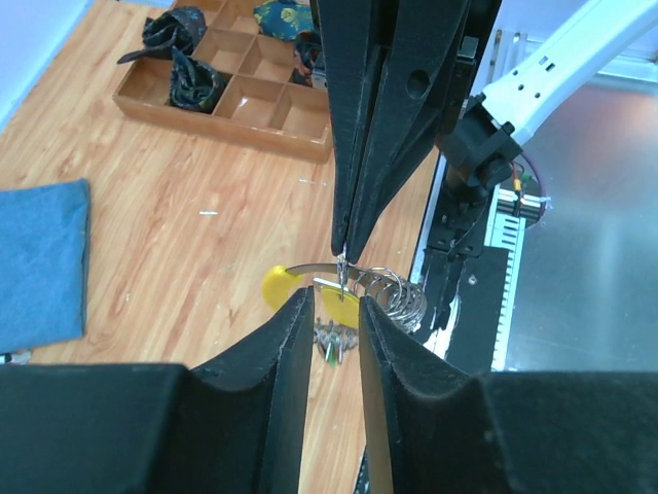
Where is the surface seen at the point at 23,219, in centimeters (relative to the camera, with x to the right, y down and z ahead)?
(-45.1, -4.5, 57.3)

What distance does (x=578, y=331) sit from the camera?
0.478 metres

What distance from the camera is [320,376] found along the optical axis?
48.3 centimetres

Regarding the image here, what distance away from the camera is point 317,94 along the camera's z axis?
1.943 ft

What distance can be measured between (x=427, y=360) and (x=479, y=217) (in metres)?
0.487

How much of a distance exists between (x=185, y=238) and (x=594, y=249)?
55.0 cm

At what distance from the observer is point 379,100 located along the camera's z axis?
152 millimetres

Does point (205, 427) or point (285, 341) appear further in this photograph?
point (285, 341)

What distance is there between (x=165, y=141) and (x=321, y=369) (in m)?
0.430

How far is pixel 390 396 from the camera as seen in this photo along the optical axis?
70 mm

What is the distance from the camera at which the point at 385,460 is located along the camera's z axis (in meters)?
0.074

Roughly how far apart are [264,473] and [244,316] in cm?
45.8

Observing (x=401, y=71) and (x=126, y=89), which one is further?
(x=126, y=89)

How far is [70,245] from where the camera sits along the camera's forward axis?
1.800 feet

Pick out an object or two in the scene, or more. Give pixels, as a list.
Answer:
- ridged grey metal keyring (399, 298)
- yellow-headed key (277, 284)

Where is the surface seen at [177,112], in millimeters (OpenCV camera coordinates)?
(-235, -205, 593)

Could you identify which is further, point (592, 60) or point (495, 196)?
point (495, 196)

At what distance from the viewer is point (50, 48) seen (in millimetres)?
737
